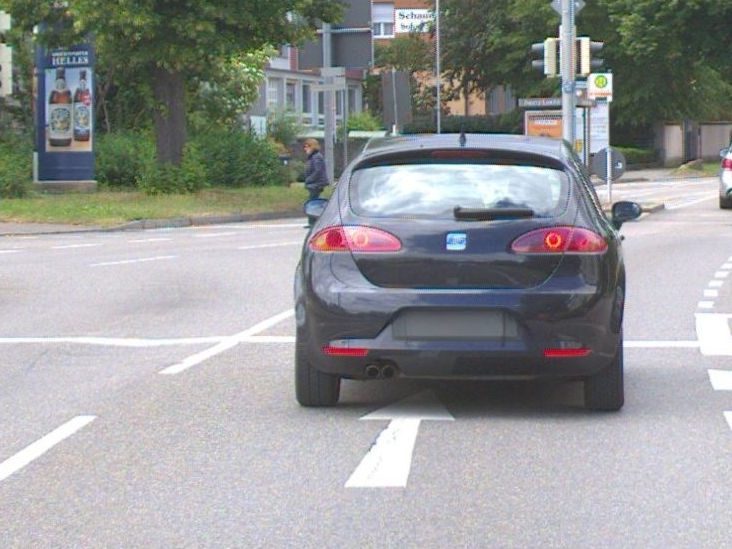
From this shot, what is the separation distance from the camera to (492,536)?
12823mm

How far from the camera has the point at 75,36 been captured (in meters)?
70.1

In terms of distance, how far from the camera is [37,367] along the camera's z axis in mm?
21228

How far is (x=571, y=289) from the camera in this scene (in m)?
17.0

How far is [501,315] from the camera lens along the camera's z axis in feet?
55.3

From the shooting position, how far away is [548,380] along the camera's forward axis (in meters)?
16.9

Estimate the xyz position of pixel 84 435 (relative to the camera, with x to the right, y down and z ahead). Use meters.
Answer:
(-1.36, 0.77, 16.72)

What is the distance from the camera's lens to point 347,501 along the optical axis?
552 inches

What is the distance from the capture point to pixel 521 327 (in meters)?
16.8

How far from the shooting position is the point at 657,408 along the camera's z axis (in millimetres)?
18361

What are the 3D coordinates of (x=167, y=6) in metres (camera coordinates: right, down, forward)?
(-3.80, -5.11, 65.81)
